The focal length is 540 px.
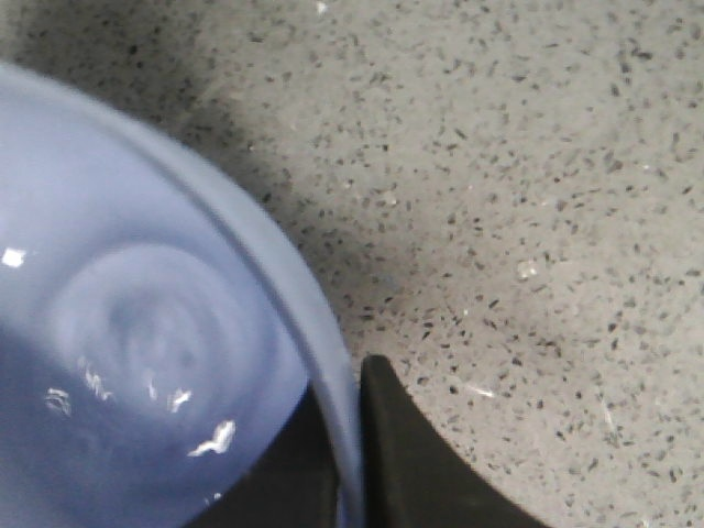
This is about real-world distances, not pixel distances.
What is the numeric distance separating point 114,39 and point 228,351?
4.05 inches

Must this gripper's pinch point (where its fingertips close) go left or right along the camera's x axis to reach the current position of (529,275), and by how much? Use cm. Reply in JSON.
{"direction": "right", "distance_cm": 4.6}

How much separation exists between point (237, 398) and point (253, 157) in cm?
6.9

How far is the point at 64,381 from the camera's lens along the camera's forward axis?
0.16 m

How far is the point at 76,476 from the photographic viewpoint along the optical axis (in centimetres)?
15.6

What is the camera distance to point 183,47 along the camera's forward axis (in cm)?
16.3

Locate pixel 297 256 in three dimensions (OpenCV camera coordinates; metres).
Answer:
(-0.014, 0.001, 0.128)

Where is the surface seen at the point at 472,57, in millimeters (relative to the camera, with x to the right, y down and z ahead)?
(31, -51, 143)

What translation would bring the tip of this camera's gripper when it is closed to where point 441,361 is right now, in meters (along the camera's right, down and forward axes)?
(0.023, -0.001, 0.034)

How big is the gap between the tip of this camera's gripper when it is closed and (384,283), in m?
0.04

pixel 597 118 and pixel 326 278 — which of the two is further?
pixel 326 278

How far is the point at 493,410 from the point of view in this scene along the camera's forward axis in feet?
0.49

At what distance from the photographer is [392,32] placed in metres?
0.15

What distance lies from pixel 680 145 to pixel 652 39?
0.03 m

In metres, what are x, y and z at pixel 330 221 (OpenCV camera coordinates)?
(-0.007, -0.009, 0.156)

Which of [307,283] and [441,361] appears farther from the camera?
[441,361]

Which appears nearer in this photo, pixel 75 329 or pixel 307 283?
pixel 307 283

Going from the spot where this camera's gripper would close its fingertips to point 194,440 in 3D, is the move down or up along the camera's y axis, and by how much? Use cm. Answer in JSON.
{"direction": "down", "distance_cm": 2.1}

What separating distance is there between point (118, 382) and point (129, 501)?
3.3 cm

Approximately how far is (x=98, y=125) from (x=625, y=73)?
4.80 inches

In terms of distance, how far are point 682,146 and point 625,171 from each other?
0.54 inches

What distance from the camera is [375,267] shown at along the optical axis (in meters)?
0.15

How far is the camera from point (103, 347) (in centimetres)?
15.7

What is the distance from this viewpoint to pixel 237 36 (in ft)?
0.52

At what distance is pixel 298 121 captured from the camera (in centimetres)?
15.6
